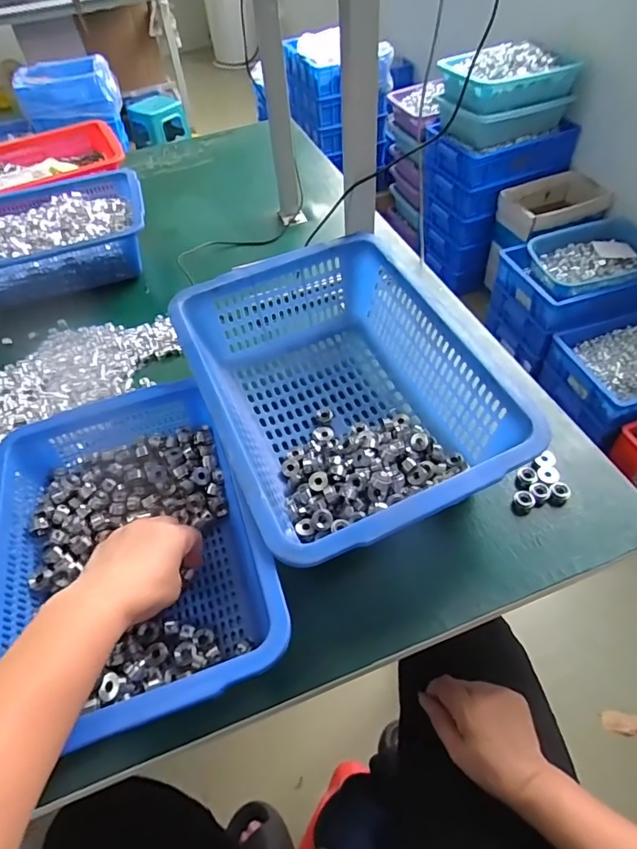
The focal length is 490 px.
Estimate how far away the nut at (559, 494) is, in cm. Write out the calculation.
Edges: (559, 482), (559, 507)
Real size ≈ 2.6 cm
Size in pixels = 507 − 482 = 25 px
Distance = focal length × real size / size in pixels = 490 × 2.6 / 25 = 51.0 cm
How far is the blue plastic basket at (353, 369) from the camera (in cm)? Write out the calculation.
Edges: (296, 250), (418, 521)
Real size ≈ 32.2 cm
Size in pixels = √((418 − 296)² + (521 − 250)²) = 297 px
Distance = focal length × real size / size in pixels = 490 × 32.2 / 297 = 53.1 cm
